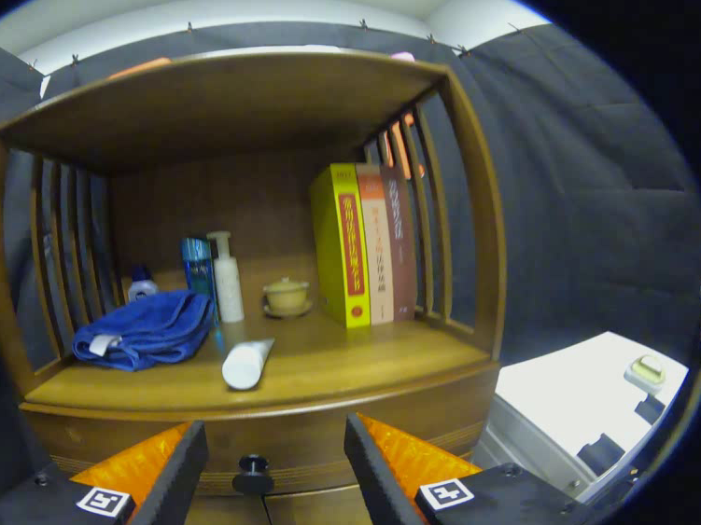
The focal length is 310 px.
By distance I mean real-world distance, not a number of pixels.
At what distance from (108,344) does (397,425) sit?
1.161 feet

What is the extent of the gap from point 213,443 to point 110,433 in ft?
0.359

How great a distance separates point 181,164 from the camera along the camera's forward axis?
1.772 feet

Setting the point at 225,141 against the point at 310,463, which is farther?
the point at 225,141

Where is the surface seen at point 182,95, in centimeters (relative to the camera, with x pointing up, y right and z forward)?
(25.7, -18.8, 29.1)

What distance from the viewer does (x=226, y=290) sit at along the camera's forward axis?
0.519 metres

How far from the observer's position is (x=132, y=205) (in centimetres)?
50.7

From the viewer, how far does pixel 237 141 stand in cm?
50.2

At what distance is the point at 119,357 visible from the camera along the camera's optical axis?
0.283 m

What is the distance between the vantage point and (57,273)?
0.293 meters

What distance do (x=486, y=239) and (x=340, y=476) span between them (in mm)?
327

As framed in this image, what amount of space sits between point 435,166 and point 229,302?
0.436 meters

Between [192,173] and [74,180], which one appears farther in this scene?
[192,173]

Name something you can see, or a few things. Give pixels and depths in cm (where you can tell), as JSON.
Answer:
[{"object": "folded blue towel", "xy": [147, 329], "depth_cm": 31.0}, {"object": "white pump bottle", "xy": [226, 278], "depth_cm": 52.0}, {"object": "white tube", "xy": [245, 363], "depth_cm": 26.0}, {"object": "small lidded cup", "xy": [287, 296], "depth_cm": 51.3}, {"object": "countertop", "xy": [378, 356], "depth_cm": 33.4}, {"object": "white table", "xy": [588, 398]}]

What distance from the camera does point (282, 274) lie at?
1.955 ft

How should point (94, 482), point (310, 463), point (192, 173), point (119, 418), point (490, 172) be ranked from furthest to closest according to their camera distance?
1. point (192, 173)
2. point (490, 172)
3. point (310, 463)
4. point (119, 418)
5. point (94, 482)

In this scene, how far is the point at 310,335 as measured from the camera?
42.3 cm

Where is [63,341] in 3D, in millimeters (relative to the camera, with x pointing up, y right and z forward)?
(-117, -398, 275)
